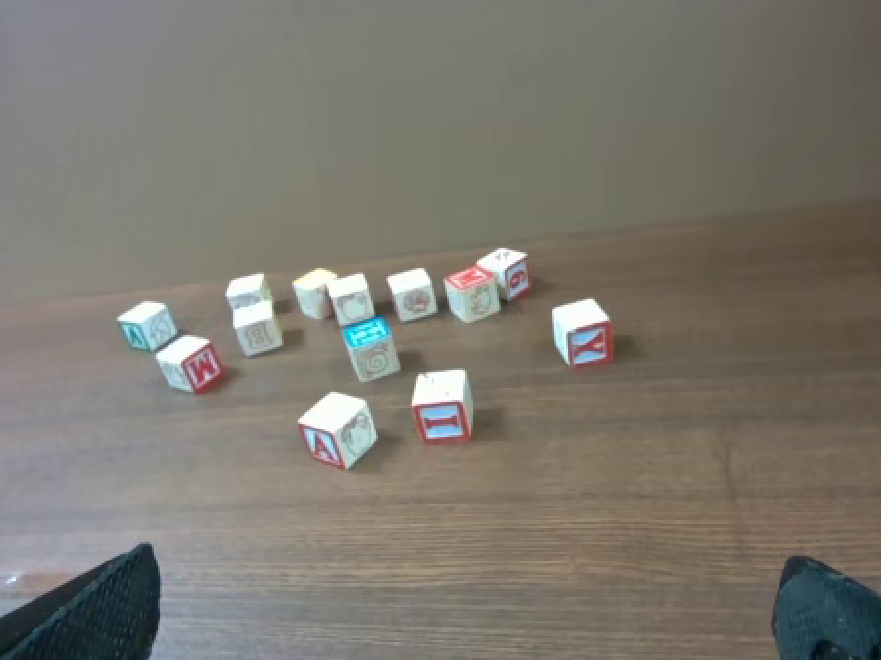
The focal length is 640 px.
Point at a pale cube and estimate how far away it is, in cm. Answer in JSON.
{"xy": [146, 324], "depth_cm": 53.2}
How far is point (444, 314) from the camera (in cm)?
50.3
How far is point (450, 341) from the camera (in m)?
0.467
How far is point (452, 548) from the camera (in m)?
0.307
